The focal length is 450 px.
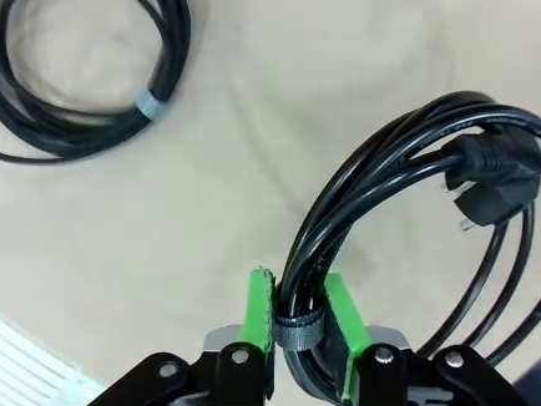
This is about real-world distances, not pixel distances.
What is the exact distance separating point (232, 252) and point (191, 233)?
0.029 meters

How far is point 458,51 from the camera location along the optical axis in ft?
0.795

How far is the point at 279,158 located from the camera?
266mm

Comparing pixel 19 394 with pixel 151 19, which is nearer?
pixel 151 19

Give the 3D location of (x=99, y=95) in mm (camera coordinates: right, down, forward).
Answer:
(-100, -62, 246)

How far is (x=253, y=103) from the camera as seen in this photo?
0.828ft

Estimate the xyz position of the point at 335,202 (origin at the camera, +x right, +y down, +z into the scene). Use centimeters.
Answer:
(1.9, 0.0, 13.3)

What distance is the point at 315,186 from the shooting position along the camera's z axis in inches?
10.81

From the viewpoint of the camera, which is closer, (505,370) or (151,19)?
(151,19)

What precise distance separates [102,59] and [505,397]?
24.6cm

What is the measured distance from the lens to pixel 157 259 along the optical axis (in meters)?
0.292

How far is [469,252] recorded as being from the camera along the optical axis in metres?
0.300

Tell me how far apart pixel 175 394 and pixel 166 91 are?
174 millimetres

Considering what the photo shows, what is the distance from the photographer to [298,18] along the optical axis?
233 millimetres

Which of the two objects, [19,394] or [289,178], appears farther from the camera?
[19,394]

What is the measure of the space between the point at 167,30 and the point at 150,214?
0.116 m

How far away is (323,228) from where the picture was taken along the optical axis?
0.131 m
